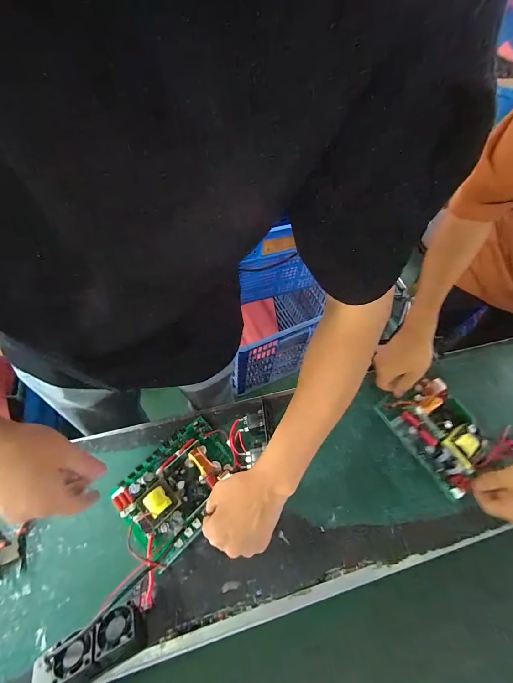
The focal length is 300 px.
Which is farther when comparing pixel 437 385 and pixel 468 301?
pixel 468 301

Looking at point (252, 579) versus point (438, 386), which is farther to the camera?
point (438, 386)

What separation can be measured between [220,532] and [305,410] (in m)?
0.169

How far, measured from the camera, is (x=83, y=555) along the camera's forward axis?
1.290 feet

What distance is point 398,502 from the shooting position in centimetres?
42.8

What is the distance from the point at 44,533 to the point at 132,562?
0.407ft

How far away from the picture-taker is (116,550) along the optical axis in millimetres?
403

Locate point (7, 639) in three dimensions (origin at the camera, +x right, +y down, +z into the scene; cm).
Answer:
(-28.7, 34.4, 34.8)

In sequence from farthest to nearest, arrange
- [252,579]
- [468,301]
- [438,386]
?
[468,301] > [438,386] > [252,579]

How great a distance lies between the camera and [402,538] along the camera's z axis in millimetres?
412

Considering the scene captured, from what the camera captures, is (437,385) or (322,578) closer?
(322,578)

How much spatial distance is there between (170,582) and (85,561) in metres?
0.114

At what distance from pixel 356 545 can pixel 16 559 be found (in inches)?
17.44

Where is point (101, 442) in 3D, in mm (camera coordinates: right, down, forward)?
(-240, 155, 465)

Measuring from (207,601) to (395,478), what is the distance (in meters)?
0.300

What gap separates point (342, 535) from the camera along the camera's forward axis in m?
0.416

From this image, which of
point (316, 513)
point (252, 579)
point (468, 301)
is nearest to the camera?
point (252, 579)

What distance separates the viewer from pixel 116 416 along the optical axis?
0.580 metres

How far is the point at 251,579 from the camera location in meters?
0.389

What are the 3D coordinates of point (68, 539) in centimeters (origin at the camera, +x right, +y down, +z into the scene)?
(-25.0, 26.4, 40.2)

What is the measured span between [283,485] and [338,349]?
16.5 centimetres

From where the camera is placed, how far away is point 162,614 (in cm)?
36.7

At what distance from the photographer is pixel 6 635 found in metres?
0.350
